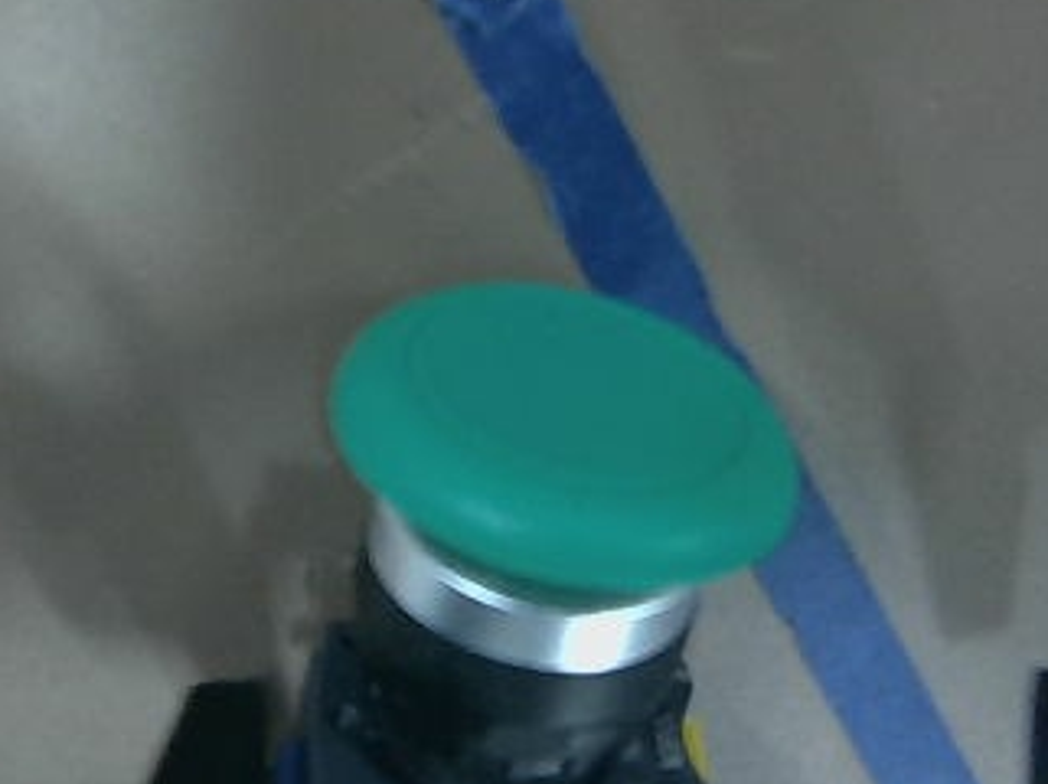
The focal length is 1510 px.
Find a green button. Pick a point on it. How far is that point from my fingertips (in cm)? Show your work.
Where the fingertips would meet: at (639, 735), depth ≈ 16.0 cm
Green button: at (546, 429), depth ≈ 12.1 cm
Ahead = object depth - fingertip depth = 12.1 - 16.0 = -3.9 cm
Right of the fingertips ≈ -1.0 cm
Down from the fingertips ≈ -3.8 cm
Straight-line distance = sqrt(ahead^2 + right^2 + down^2) = sqrt((-3.9)^2 + (-1.0)^2 + (-3.8)^2) = 5.5 cm
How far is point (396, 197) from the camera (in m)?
0.139
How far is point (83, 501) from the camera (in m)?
0.147
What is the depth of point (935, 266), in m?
0.146
